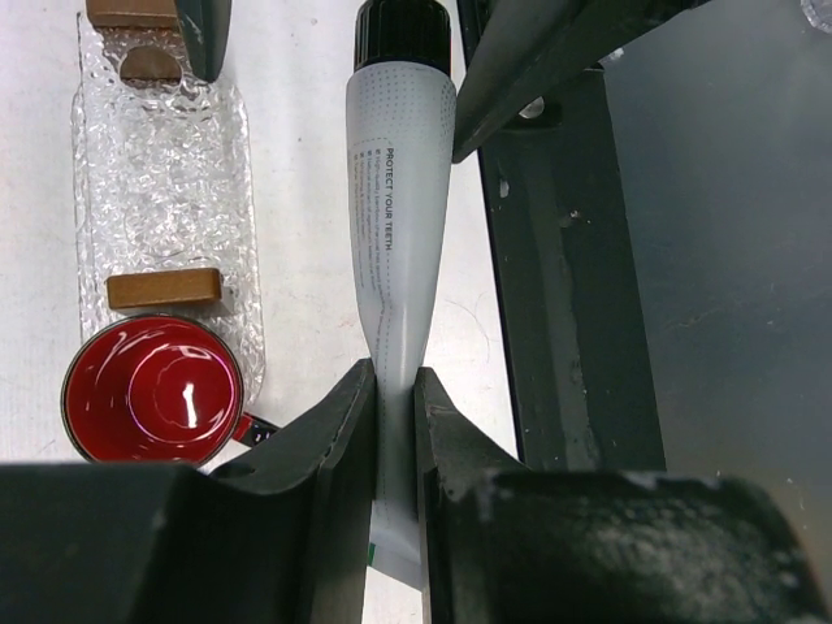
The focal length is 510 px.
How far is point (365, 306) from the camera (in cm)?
13.6
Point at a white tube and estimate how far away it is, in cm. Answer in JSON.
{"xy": [399, 100], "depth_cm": 13.0}
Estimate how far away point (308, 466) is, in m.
0.076
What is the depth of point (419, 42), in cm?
13.3
